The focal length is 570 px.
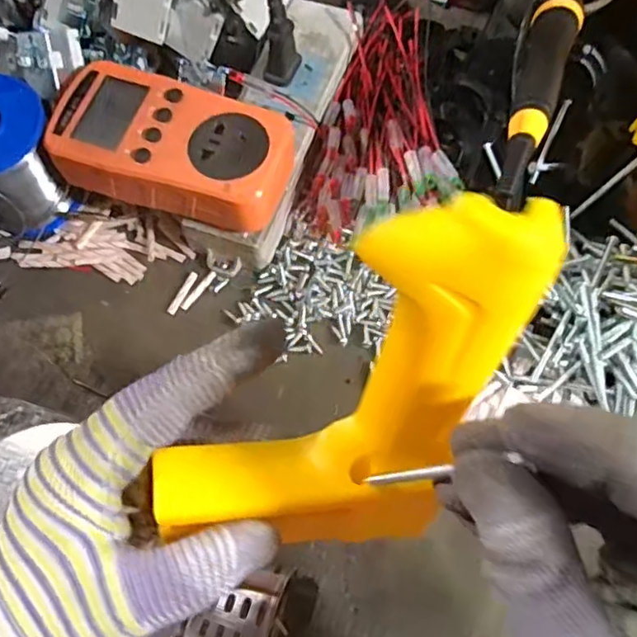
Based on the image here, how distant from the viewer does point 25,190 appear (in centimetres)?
32.6

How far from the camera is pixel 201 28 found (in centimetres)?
35.7

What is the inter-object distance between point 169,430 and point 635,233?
286mm

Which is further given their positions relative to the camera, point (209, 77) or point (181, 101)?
point (209, 77)

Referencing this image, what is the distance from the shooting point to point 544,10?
1.073 feet

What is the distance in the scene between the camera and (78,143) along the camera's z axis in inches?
12.19

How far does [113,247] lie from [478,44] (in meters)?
0.27

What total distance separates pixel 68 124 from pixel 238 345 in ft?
0.65

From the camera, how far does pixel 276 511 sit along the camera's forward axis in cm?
19.1

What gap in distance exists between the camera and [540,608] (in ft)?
0.45

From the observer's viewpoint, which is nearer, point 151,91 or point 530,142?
point 530,142

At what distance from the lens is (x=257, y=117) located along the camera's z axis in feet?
1.02

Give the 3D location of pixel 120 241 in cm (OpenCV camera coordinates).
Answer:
(-12.5, -4.7, 35.8)

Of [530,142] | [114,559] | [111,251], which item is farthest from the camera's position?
[111,251]

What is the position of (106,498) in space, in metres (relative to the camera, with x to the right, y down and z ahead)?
(-0.072, 0.061, 0.185)

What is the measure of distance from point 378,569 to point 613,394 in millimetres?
160

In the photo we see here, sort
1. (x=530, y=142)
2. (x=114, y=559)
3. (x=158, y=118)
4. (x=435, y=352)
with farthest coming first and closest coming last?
(x=158, y=118), (x=530, y=142), (x=114, y=559), (x=435, y=352)

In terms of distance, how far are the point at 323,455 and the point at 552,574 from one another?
0.08 meters

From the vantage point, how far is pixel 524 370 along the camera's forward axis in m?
0.33

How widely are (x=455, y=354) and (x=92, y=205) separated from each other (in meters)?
0.29

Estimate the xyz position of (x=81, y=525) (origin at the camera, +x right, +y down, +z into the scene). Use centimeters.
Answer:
(-7.8, 6.8, 17.8)

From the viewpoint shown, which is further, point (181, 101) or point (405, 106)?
point (405, 106)

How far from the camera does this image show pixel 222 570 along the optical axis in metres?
0.18
